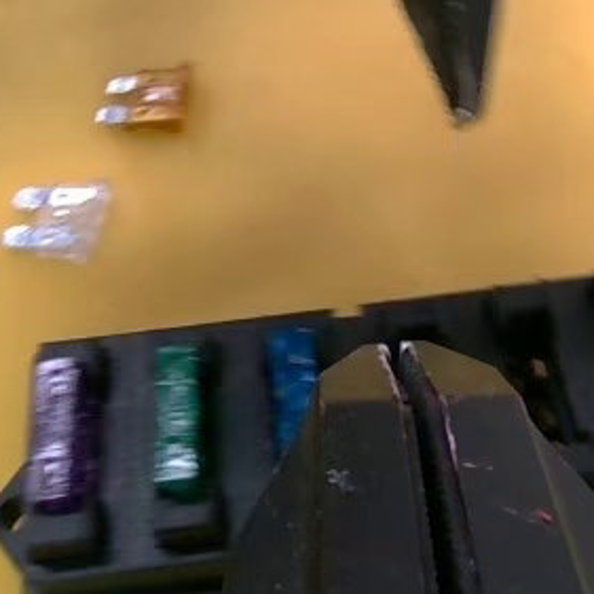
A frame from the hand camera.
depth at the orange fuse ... 0.173m
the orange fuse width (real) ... 0.018m
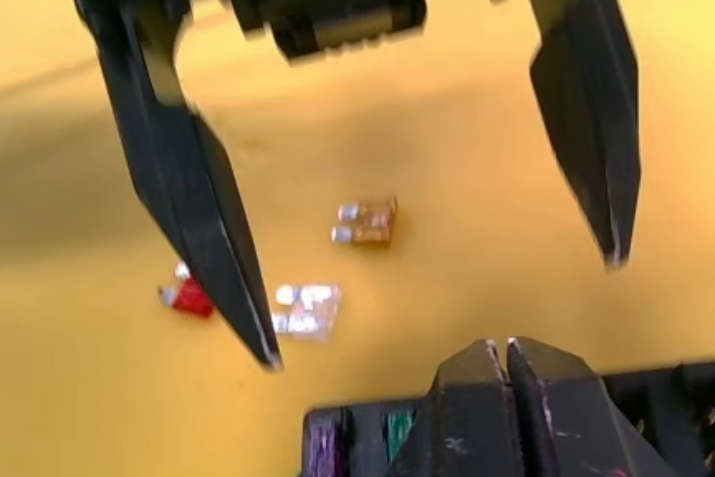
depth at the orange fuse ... 0.195m
